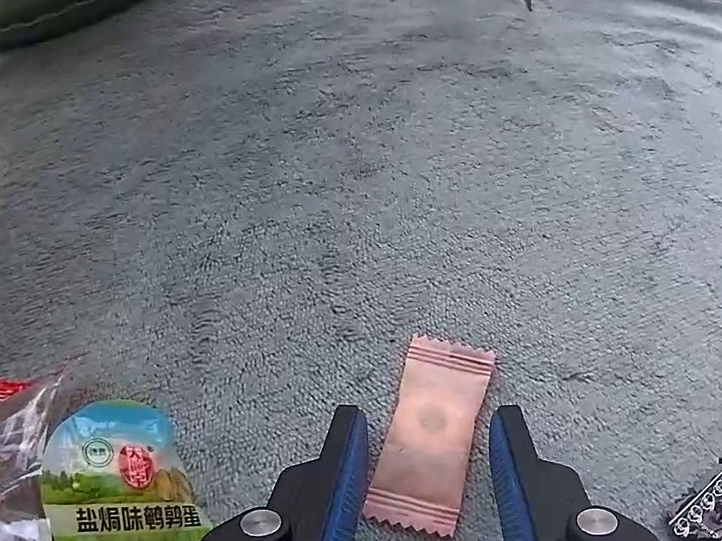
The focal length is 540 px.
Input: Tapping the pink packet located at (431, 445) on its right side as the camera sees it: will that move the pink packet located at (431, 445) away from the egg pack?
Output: no
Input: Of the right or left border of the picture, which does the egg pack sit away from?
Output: right
